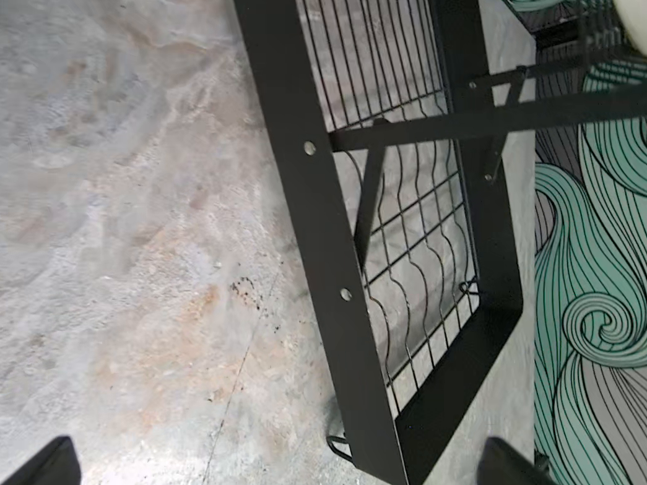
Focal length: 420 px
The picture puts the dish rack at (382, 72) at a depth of 40.7 centimeters.
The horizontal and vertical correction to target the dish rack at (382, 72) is 10.3 centimeters right and 2.1 centimeters up.
